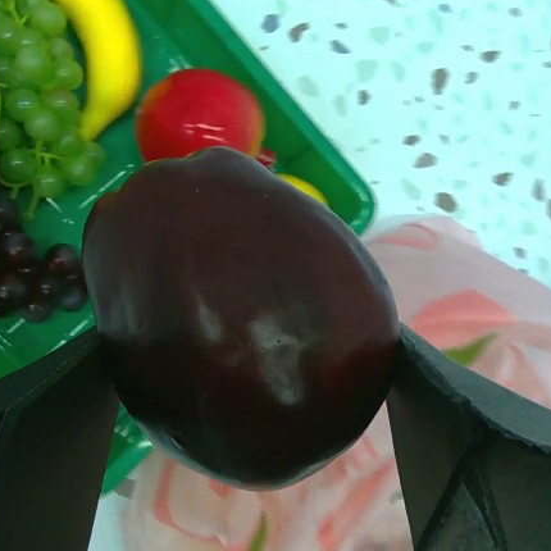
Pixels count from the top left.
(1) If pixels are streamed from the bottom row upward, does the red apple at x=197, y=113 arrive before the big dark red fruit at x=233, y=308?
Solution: No.
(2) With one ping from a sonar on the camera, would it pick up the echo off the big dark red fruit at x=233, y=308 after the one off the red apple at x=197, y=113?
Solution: No.
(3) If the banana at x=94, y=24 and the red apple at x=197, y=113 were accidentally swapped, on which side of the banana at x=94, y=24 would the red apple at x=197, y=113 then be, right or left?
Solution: Left.
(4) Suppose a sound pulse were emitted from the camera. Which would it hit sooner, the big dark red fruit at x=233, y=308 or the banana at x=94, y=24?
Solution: The big dark red fruit.
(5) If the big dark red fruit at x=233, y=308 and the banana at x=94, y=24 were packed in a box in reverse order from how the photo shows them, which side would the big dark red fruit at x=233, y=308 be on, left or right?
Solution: Left.
